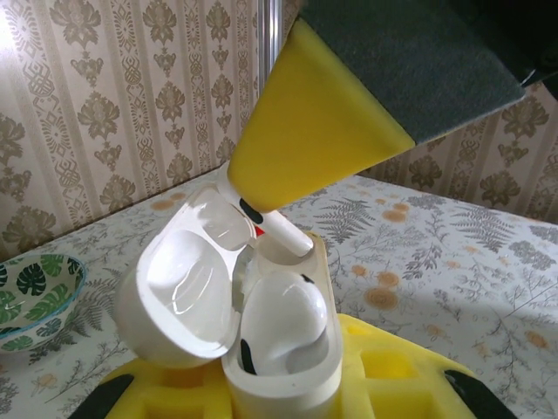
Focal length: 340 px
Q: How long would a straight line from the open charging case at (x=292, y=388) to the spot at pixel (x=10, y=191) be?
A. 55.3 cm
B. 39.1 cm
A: A.
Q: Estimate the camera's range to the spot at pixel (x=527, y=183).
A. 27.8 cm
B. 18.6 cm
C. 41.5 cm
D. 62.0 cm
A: D.
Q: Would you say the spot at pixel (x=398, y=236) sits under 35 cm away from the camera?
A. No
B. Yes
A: A.
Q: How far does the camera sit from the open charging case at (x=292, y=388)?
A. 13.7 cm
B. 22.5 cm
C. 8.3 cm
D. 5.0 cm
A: D.
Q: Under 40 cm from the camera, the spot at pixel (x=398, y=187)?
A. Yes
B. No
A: B.
